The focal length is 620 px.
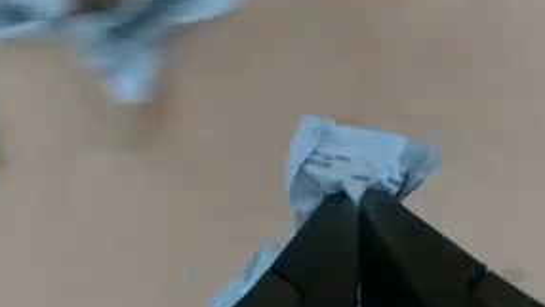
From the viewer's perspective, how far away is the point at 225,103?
196 mm

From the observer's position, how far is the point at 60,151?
207 millimetres

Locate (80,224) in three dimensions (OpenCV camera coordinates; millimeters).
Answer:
(-65, 24, 215)

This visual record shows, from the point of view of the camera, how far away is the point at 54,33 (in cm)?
19.2

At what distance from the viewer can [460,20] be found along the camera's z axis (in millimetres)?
180

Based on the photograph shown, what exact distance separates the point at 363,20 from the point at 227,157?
0.062 m

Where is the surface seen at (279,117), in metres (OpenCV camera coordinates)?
(0.002, -0.012, 0.196)

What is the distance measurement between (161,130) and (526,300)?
15.1 cm

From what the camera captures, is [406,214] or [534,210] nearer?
[406,214]

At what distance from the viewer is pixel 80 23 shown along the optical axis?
0.187 m

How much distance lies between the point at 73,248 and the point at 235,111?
0.077m

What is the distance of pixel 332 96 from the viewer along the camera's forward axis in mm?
192

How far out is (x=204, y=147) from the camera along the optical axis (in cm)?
20.1

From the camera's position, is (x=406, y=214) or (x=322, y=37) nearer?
(x=406, y=214)

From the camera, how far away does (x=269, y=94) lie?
0.194m

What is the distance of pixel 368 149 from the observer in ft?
0.377

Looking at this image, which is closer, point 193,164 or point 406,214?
point 406,214

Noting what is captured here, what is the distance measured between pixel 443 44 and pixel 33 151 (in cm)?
13.7

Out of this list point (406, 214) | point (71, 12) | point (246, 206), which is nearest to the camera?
point (406, 214)

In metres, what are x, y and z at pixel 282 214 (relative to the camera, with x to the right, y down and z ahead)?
(0.004, 0.020, 0.206)

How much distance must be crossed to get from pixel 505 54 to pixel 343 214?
0.114 m

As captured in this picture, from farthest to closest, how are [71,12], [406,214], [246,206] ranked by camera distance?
[246,206], [71,12], [406,214]

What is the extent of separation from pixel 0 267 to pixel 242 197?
92 millimetres
